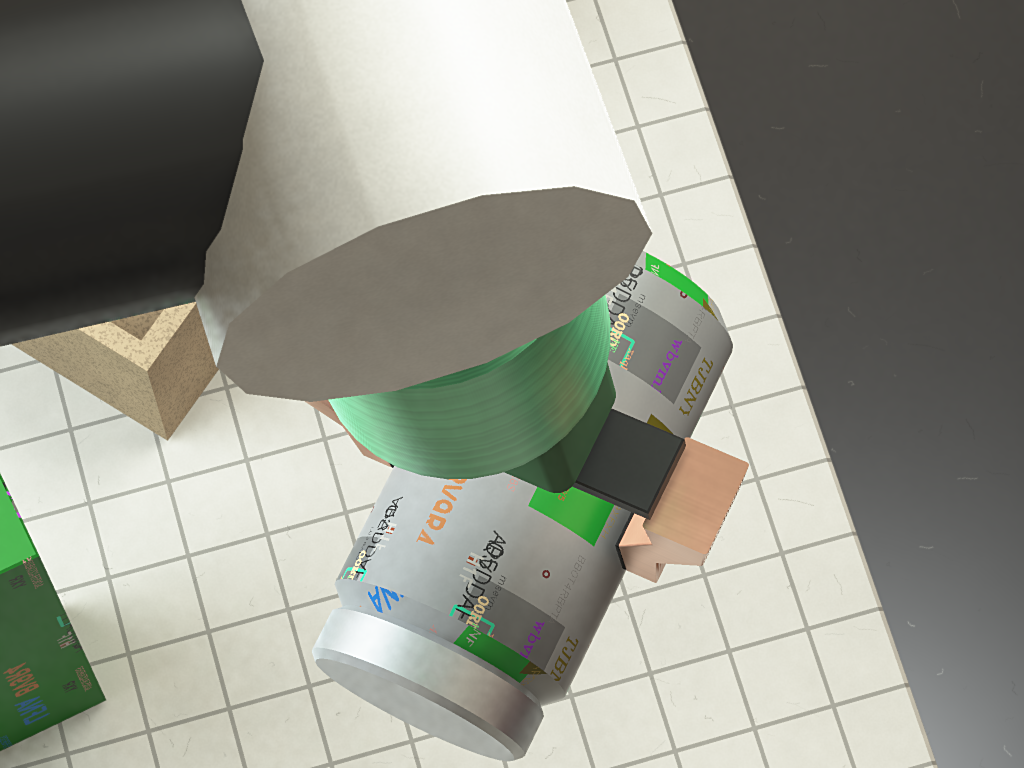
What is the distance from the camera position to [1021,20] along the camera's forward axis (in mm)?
2059

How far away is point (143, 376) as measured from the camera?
1.101m

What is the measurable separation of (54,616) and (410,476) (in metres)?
0.279

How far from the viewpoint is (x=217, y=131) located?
0.519m

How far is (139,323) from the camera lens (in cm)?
117.5

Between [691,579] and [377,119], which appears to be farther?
[691,579]

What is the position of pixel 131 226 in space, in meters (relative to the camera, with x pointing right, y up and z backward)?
(-0.064, 0.026, -0.519)

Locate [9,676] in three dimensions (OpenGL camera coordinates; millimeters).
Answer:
(-171, -99, -1049)

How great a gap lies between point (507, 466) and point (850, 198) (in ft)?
4.489

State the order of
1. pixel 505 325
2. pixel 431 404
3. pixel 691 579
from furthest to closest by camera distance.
1. pixel 691 579
2. pixel 431 404
3. pixel 505 325

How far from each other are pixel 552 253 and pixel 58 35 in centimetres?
9.4

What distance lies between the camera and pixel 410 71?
51.6cm

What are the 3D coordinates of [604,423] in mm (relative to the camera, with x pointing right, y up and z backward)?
(22, -9, -719)

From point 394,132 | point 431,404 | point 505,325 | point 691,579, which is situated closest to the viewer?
point 394,132

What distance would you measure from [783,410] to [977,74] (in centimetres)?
92.7

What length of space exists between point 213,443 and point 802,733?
0.245 m

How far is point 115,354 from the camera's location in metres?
1.098

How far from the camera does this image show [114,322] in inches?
46.27

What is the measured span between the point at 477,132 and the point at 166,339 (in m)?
0.594

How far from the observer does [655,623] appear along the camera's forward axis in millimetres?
1139

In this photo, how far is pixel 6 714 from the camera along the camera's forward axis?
3.558 ft

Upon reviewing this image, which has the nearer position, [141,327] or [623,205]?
[623,205]
